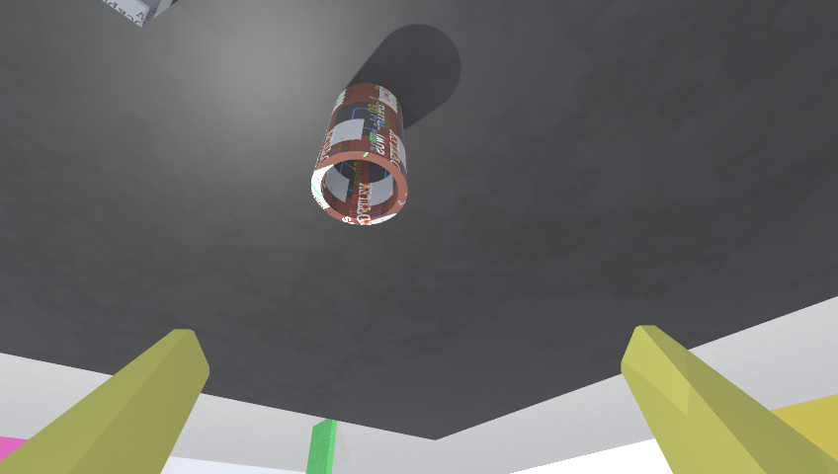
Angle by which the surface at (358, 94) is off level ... 88°
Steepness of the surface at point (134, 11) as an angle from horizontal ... 0°
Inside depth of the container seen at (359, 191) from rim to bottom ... 7.1 centimeters
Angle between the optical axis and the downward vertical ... 47°
